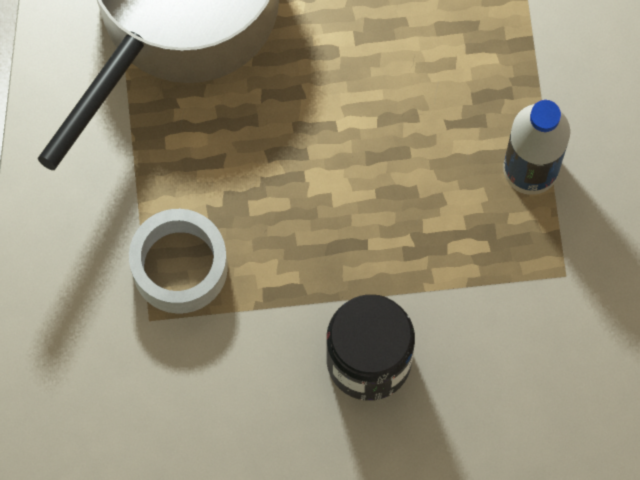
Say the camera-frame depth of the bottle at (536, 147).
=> approximately 257 centimetres
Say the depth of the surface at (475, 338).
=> approximately 267 centimetres
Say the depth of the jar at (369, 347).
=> approximately 254 centimetres
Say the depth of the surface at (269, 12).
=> approximately 268 centimetres
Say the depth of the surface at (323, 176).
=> approximately 272 centimetres
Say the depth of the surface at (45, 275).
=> approximately 269 centimetres
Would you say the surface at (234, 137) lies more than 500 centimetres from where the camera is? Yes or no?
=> no
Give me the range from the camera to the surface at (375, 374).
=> approximately 254 centimetres
